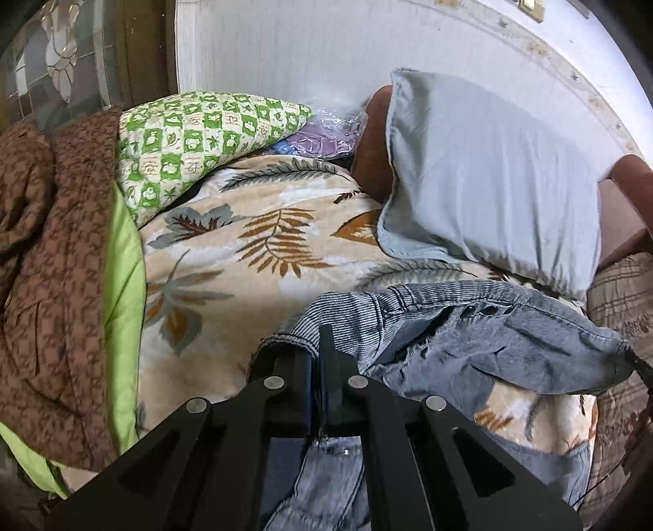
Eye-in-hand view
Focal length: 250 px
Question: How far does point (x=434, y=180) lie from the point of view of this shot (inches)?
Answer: about 13.9 in

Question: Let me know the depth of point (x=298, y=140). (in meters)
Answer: about 0.514 m

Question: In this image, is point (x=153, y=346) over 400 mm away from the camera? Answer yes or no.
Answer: no

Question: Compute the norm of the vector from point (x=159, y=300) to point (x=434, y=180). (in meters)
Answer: about 0.445 m

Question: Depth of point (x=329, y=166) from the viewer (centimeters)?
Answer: about 48.9 cm

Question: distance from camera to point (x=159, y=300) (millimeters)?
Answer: about 293 mm

